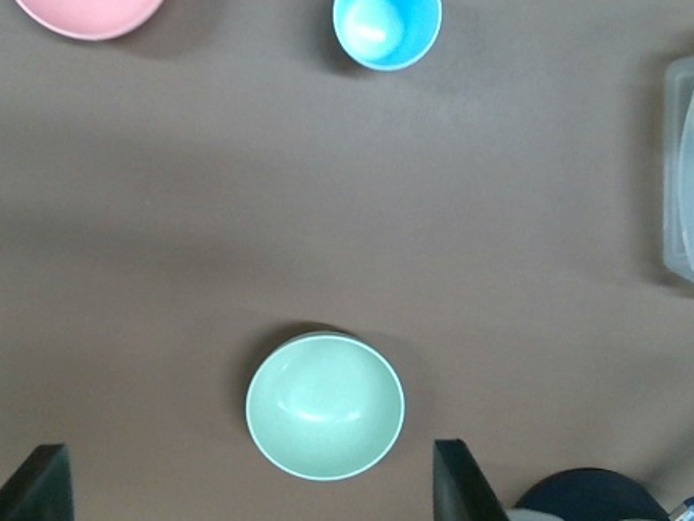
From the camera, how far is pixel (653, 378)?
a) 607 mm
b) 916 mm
a
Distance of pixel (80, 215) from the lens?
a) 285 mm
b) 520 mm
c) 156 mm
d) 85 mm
b
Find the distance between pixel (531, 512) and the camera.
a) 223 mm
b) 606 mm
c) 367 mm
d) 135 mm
b
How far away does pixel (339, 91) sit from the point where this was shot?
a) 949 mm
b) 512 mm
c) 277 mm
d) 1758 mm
b
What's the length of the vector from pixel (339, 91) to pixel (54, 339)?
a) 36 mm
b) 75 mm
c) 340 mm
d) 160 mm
c
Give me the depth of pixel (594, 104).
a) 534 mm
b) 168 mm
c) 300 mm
a
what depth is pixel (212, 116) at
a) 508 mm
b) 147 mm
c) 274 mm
a
